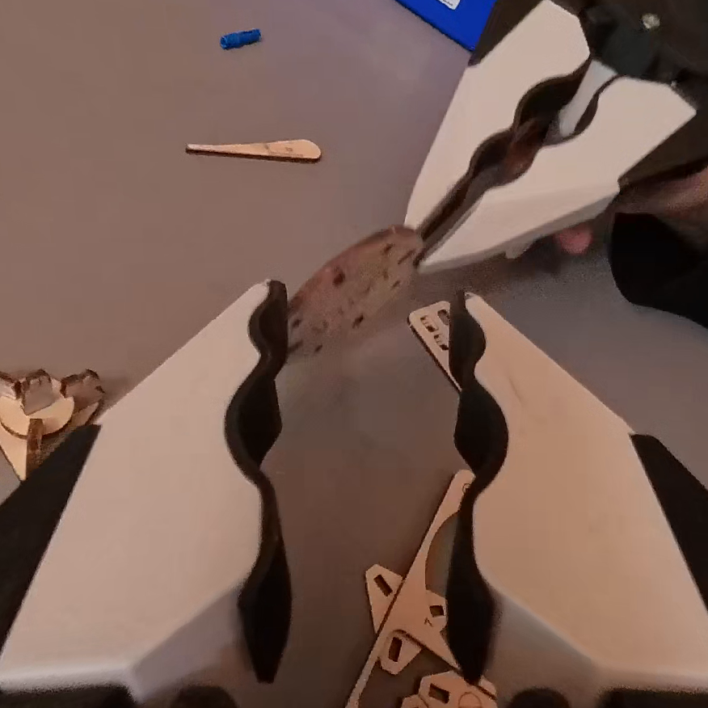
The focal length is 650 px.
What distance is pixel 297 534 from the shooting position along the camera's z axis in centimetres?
19.0

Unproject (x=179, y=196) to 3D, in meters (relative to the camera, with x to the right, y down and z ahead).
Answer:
(-0.064, -0.058, 0.246)

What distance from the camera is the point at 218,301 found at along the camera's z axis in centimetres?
22.6

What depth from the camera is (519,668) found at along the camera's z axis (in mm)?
70

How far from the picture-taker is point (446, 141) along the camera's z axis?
196 millimetres

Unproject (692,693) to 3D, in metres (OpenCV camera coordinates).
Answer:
(0.032, 0.032, 0.060)

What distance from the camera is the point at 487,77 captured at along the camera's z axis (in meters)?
0.20

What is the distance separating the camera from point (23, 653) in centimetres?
6.6

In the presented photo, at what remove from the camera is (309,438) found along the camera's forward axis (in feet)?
0.69

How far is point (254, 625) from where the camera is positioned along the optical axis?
0.07 metres

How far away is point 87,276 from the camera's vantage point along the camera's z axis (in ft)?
0.69

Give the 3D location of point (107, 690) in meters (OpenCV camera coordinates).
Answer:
(-0.023, 0.032, 0.063)
